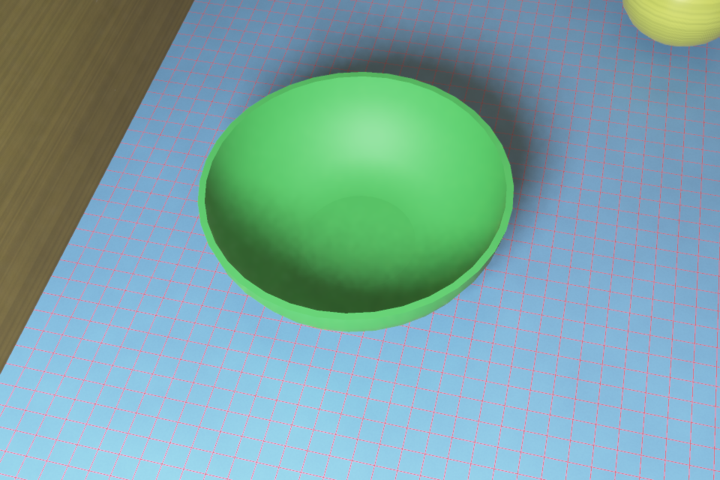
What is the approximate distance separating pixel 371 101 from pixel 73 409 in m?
0.195

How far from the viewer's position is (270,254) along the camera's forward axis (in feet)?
1.387

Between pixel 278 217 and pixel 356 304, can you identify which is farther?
pixel 278 217

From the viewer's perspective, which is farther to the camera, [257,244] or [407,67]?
[407,67]

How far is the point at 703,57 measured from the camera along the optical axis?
498mm

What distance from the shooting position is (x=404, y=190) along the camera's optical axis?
446 millimetres

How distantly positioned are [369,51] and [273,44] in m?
0.055

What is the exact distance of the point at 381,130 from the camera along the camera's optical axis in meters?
0.448

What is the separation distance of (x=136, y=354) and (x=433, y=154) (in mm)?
166

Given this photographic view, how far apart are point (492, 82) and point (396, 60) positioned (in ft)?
0.179

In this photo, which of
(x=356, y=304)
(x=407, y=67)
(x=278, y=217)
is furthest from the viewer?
(x=407, y=67)

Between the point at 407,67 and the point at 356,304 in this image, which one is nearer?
the point at 356,304

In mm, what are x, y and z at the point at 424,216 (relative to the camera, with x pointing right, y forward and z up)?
(31, 437, 11)

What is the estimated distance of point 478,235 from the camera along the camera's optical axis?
1.344ft

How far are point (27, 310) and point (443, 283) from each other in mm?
188

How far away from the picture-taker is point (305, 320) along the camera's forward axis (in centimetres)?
36.6

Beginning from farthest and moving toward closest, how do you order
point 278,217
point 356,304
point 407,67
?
point 407,67
point 278,217
point 356,304

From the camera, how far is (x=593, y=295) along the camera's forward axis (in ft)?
1.356

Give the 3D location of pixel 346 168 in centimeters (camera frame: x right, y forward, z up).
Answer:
(-0.7, 45.1, 3.5)

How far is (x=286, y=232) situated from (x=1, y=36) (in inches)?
5.92

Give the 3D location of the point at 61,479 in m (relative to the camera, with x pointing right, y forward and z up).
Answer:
(-0.121, 0.373, -0.097)

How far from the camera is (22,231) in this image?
0.399 meters

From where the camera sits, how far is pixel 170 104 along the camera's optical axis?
0.492 metres
